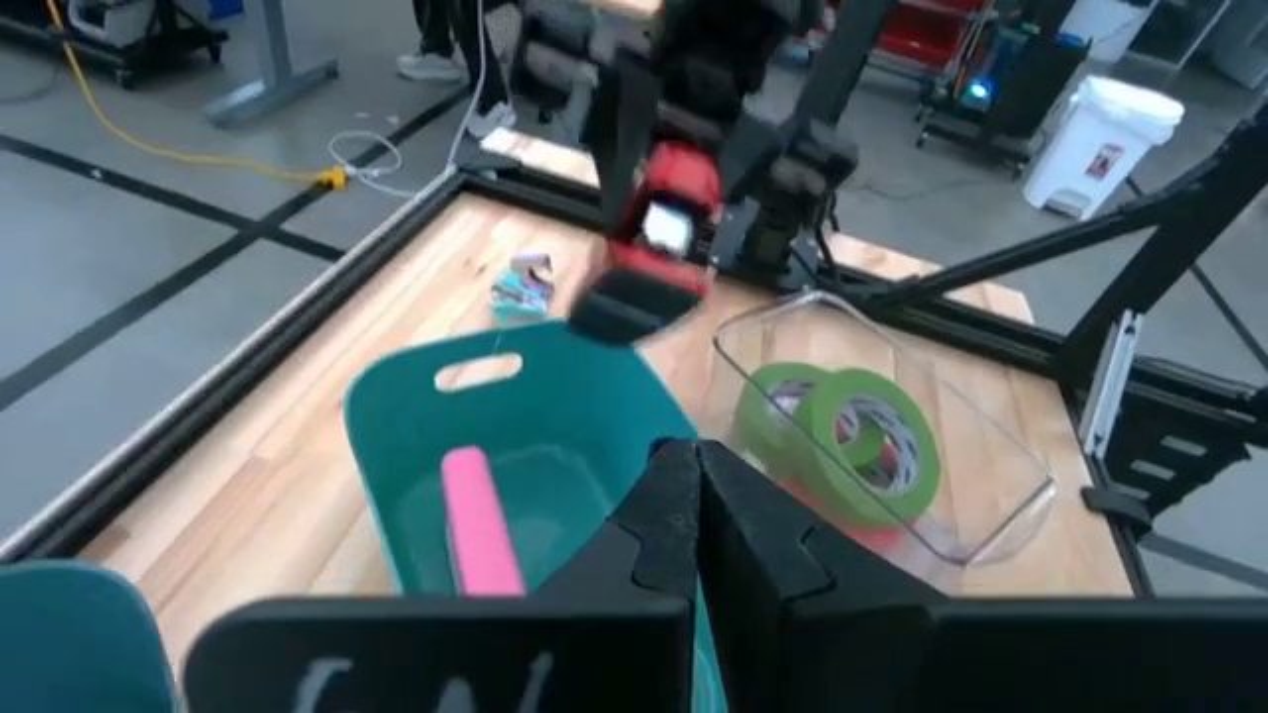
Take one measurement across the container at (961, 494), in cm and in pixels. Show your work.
Actual span ≈ 32.5 cm
Opposite edges: (720, 329), (1040, 524)
Span in pixels = √((1040 - 720)² + (524 - 329)²) = 375 px
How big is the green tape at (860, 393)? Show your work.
Actual span ≈ 12.1 cm
Opposite edges: (860, 371), (876, 525)
Span in pixels = √((876 - 860)² + (525 - 371)²) = 155 px
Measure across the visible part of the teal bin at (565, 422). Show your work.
Actual span ≈ 20.3 cm
Opposite edges: (371, 501), (675, 403)
Span in pixels = √((675 - 371)² + (501 - 403)²) = 319 px
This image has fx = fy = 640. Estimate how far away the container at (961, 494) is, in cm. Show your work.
Depth = focal length × actual span / span in pixels = 640 × 32.5 / 375 = 55.5 cm
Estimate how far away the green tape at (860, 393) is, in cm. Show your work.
Depth = focal length × actual span / span in pixels = 640 × 12.1 / 155 = 50.0 cm
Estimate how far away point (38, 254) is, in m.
1.713
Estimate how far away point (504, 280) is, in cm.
61.9
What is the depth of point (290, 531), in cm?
41.9
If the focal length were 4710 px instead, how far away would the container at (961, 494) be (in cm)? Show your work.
Depth = focal length × actual span / span in pixels = 4710 × 32.5 / 375 = 408.2 cm
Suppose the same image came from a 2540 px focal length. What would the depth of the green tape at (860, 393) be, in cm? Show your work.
Depth = focal length × actual span / span in pixels = 2540 × 12.1 / 155 = 198.3 cm
